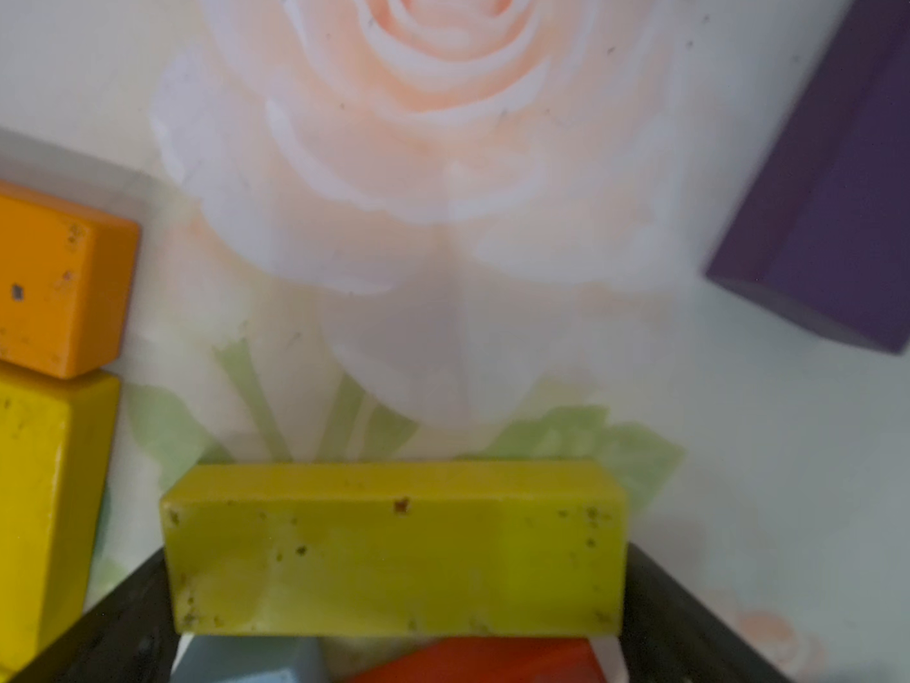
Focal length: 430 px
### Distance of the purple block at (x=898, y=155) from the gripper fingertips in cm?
Straight-line range from the fingertips to the purple block at (x=898, y=155): 11.2 centimeters.

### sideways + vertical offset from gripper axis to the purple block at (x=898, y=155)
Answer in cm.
The in-plane displacement from the gripper axis to the purple block at (x=898, y=155) amounts to 8.0 centimeters right and 7.8 centimeters up.

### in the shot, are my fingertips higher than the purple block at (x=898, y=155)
No.

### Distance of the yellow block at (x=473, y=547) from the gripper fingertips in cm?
Straight-line range from the fingertips to the yellow block at (x=473, y=547): 2.1 centimeters.

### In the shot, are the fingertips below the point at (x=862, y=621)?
No.

